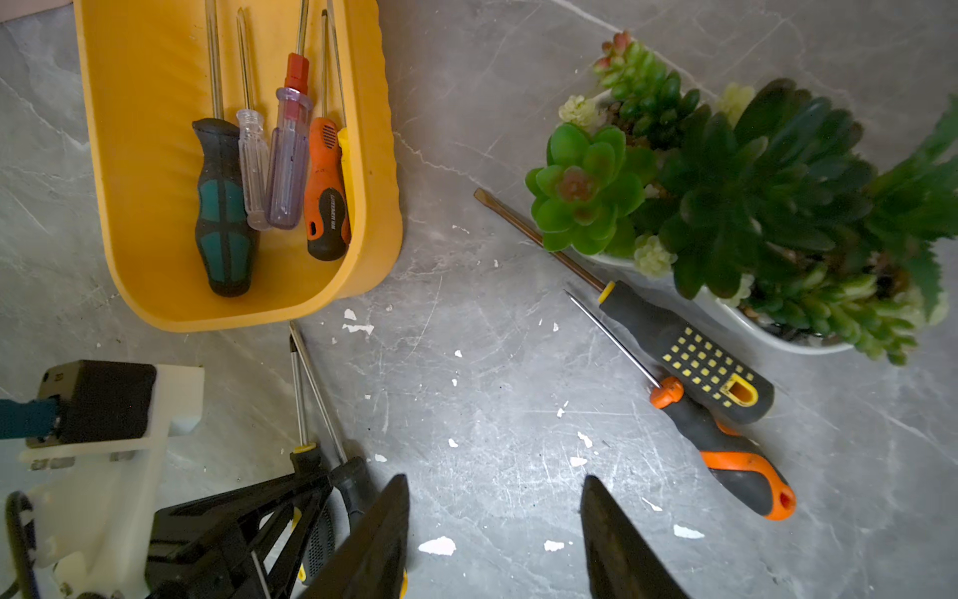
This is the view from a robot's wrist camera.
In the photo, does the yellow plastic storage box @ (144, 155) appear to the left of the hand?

yes

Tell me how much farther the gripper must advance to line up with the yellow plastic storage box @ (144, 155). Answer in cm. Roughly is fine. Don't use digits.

seventeen centimetres

